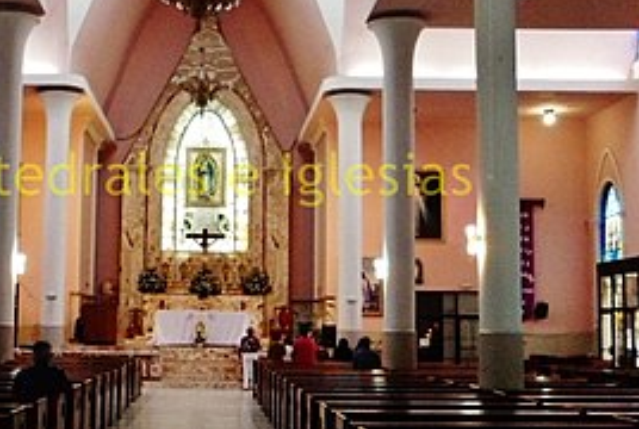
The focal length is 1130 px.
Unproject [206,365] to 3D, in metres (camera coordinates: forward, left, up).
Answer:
(22.10, 2.22, -2.96)

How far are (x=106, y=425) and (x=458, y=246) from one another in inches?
455

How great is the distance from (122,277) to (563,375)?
553 inches

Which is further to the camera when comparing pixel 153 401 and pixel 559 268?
pixel 559 268

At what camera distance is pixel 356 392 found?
9539 mm

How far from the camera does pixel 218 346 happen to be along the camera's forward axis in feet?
78.1

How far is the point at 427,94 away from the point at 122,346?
30.3 feet

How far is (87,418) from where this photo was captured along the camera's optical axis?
1036 centimetres

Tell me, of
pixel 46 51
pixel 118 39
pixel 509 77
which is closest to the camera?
pixel 509 77

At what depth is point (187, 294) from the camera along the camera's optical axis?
86.9 ft

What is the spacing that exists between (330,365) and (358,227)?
4.85 meters

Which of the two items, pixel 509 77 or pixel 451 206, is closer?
pixel 509 77

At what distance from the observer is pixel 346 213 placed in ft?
65.8

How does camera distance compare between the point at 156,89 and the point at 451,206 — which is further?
the point at 156,89

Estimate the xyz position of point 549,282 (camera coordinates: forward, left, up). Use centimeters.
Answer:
(2249, -435, -129)

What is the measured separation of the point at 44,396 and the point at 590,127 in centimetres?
1664

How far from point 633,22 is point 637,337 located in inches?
236

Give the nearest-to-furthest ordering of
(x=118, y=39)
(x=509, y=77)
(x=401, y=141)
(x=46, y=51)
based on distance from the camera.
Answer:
(x=509, y=77) → (x=401, y=141) → (x=46, y=51) → (x=118, y=39)

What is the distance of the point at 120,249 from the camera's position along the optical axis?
26922mm

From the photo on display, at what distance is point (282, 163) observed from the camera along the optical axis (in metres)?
27.4

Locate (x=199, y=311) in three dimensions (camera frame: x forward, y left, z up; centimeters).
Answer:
(2536, 271, -217)

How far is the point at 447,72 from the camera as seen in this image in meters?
20.0

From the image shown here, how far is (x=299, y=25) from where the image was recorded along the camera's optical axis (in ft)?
73.6
